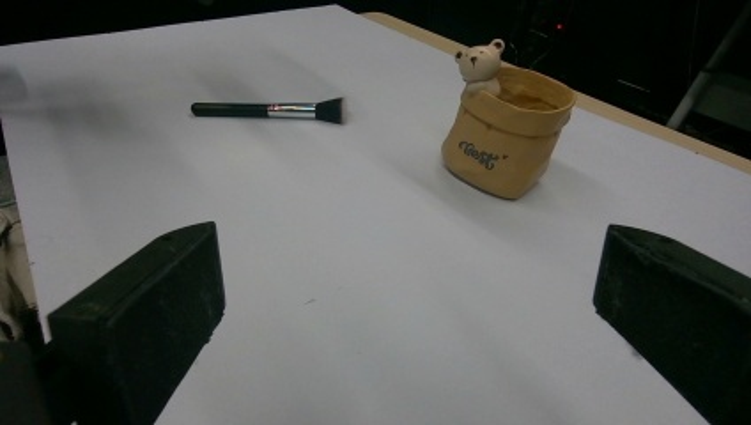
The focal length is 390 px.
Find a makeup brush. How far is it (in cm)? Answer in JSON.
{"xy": [325, 110], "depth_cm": 36.9}
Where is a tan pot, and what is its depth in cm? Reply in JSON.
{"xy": [496, 151], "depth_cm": 27.6}
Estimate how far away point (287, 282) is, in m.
0.230
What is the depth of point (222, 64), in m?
0.463
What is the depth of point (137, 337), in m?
0.060
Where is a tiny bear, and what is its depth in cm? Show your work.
Pixel: (479, 59)
Endpoints: (479, 47), (481, 90)
Size in the image = sqrt((481 - 479)**2 + (90 - 47)**2) = 43 px
True size ~ 2.8 cm
Depth = focal length * true size / size in the image = 390 * 2.8 / 43 = 25.4 cm
